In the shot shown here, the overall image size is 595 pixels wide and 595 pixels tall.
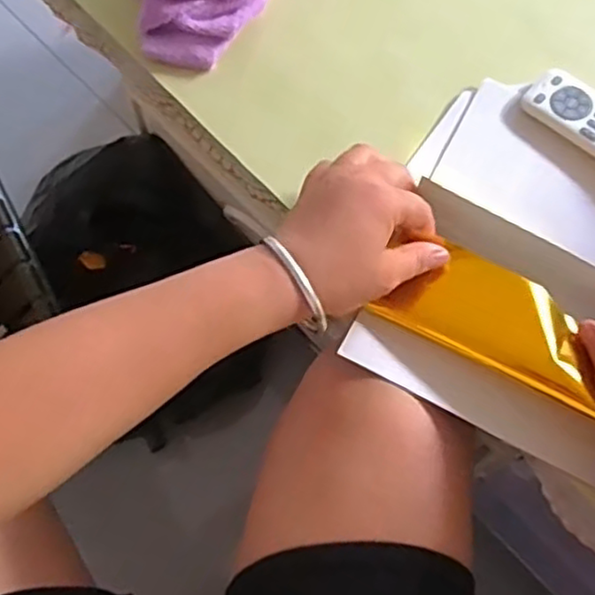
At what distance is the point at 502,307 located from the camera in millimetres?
429

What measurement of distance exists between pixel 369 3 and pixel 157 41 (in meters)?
0.173

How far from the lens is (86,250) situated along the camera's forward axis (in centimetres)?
84.1

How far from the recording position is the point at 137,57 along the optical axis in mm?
536

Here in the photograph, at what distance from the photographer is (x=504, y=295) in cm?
43.0

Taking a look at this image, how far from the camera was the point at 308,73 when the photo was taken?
526mm

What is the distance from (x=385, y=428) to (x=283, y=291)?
113 millimetres

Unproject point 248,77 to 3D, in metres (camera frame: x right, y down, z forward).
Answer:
(-0.037, -0.171, 0.526)

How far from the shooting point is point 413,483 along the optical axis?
0.414 meters

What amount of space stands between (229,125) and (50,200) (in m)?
0.395

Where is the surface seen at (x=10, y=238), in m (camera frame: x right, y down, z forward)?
(-0.297, -0.064, 0.732)

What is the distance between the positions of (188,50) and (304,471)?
31.9 cm

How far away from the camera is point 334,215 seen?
0.392 metres

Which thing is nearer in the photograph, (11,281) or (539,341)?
(539,341)

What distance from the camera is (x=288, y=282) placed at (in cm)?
37.5

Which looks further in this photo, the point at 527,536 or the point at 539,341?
the point at 527,536

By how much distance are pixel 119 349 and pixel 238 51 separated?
0.951 ft

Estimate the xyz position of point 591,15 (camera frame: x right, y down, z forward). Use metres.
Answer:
(0.238, -0.230, 0.532)

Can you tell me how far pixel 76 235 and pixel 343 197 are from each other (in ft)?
1.706

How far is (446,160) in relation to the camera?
49.1 centimetres
